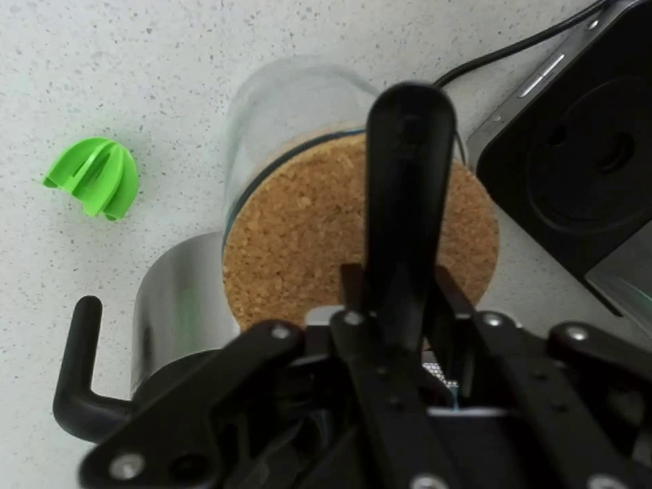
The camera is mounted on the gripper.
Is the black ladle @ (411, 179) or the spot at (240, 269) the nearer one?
The black ladle @ (411, 179)
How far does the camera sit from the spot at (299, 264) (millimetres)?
Roughly 195 mm
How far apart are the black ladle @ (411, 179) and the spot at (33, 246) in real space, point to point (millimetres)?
Roughly 371 mm
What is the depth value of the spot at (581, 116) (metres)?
Roughly 0.39 m
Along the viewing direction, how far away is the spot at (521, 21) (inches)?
Roughly 15 in
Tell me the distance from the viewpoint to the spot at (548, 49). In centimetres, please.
Roughly 39 cm
